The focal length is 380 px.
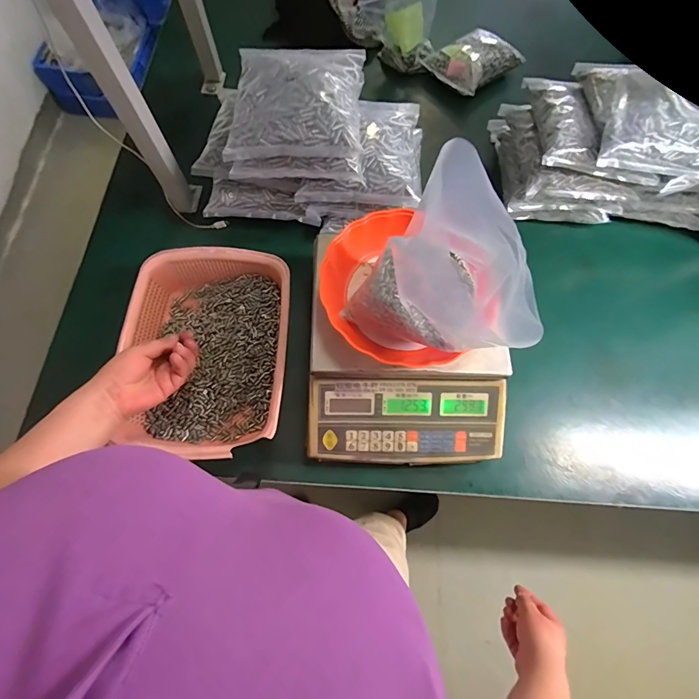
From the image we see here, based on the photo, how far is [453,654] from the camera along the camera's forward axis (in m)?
1.02

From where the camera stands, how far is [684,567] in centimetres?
117.0

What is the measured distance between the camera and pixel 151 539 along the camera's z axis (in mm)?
197

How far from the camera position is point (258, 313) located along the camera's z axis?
59.4 cm

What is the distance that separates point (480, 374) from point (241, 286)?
37.6 centimetres

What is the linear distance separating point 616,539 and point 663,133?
4.148ft

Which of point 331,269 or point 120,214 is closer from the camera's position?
point 331,269

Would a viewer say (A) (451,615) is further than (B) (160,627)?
Yes

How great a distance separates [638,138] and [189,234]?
0.70m

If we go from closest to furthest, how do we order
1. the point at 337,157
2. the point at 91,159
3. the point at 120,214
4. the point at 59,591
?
the point at 59,591, the point at 337,157, the point at 120,214, the point at 91,159

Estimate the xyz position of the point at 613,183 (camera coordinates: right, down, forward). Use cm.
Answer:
(39.8, -25.0, 57.9)

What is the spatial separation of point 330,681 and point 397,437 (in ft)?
1.11

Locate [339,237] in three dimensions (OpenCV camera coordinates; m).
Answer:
(-0.012, -0.140, 0.481)

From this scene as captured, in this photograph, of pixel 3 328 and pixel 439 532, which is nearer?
pixel 439 532

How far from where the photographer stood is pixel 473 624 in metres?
1.05

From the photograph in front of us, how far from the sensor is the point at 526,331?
30.6cm

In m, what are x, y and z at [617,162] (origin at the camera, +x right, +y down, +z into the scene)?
(0.374, -0.261, 0.536)

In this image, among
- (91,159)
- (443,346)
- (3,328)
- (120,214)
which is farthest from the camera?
(91,159)

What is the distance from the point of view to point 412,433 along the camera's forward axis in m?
0.50

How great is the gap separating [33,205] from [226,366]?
1653 mm

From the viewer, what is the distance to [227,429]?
54.3cm

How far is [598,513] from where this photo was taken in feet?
4.28

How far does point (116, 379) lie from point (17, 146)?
5.302 ft
